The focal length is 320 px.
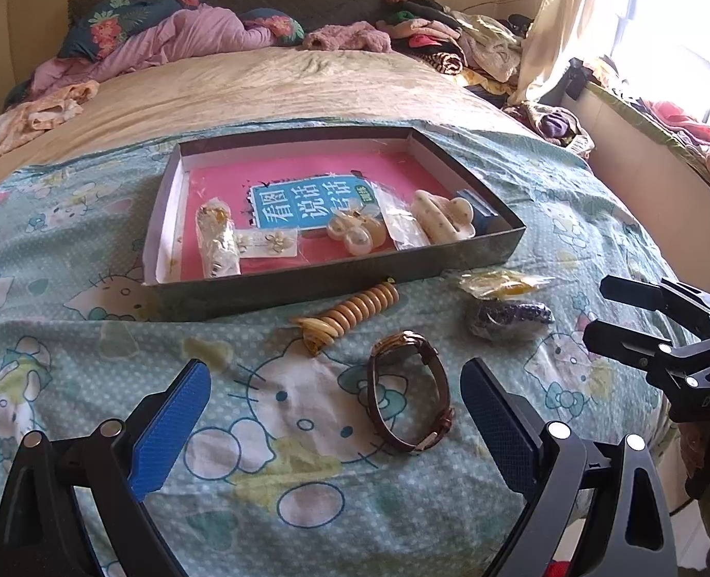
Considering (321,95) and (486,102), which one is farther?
(486,102)

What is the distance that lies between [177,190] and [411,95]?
0.645m

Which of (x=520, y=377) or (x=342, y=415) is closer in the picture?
(x=342, y=415)

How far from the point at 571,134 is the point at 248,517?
1.842m

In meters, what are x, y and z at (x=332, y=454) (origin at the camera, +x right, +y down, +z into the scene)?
(-0.011, 0.092, 0.159)

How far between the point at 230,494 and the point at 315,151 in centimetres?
35.8

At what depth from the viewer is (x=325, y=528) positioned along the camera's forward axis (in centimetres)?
13.2

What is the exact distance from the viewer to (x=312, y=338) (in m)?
0.190

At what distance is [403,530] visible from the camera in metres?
0.137

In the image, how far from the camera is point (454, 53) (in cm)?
129.6

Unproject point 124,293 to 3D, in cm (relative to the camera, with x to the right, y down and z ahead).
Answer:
(-17.4, 0.6, 19.5)

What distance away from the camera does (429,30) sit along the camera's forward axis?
122.0cm

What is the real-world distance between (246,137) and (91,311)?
25.4cm

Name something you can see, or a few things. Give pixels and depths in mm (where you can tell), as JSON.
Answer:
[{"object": "brown-strapped watch", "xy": [412, 398], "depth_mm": 187}, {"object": "bed", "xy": [257, 83], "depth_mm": 621}, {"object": "curtain", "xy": [571, 16]}, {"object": "shallow grey box", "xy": [334, 289], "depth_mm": 215}, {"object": "beige coil hair tie", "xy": [350, 315]}]

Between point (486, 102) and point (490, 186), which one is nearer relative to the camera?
point (490, 186)

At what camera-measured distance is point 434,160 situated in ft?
1.180

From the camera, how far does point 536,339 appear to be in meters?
0.234

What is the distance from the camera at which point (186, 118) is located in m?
0.437
